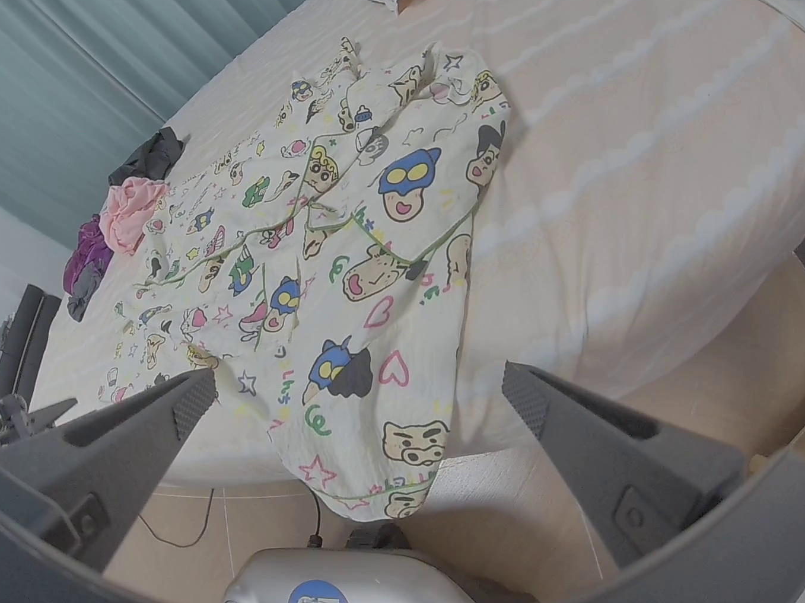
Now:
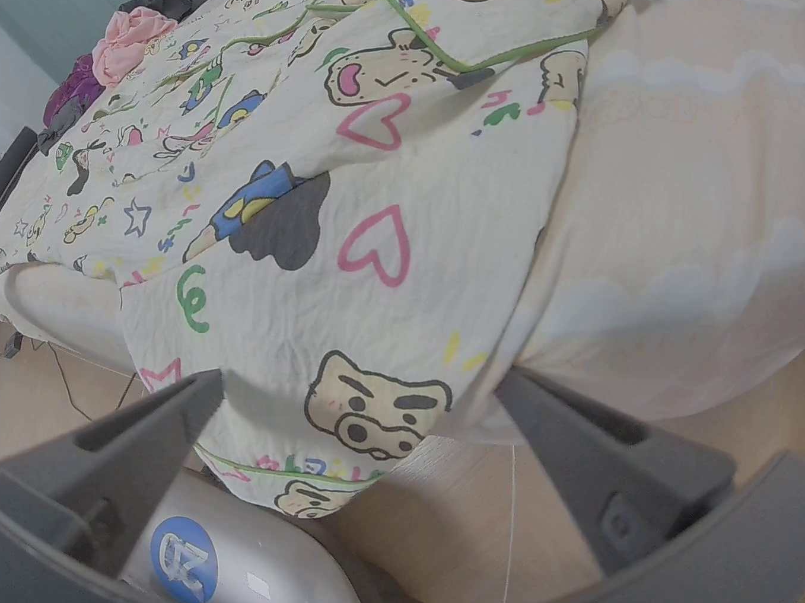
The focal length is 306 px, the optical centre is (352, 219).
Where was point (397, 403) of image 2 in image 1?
[424, 436]
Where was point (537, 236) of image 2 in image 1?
[456, 352]
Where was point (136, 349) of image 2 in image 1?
[290, 459]
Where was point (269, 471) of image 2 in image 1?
[377, 493]
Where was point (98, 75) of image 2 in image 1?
[111, 244]
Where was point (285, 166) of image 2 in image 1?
[343, 346]
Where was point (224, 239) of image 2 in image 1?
[324, 389]
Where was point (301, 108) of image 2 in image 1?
[334, 305]
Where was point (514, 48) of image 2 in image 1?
[432, 243]
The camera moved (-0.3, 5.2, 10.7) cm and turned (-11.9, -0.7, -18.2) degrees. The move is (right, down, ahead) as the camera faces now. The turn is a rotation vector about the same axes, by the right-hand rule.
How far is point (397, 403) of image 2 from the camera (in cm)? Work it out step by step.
Match in image 1: (424, 436)
Lens distortion: too large to triangulate
Depth by eye ≈ 8.2 cm
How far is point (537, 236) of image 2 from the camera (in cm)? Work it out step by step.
Match in image 1: (456, 352)
Lens distortion: too large to triangulate
Depth by eye ≈ 7.0 cm
